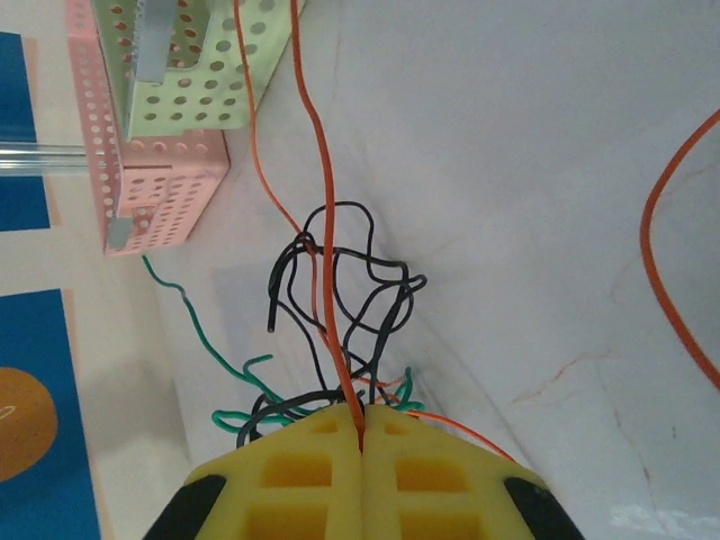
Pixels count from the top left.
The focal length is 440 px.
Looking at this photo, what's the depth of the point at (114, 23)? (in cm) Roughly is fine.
30
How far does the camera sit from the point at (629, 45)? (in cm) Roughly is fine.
11
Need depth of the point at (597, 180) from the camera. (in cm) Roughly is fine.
12
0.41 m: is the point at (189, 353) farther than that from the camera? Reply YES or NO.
YES
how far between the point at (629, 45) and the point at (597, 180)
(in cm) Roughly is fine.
3
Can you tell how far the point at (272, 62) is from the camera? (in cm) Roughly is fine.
26
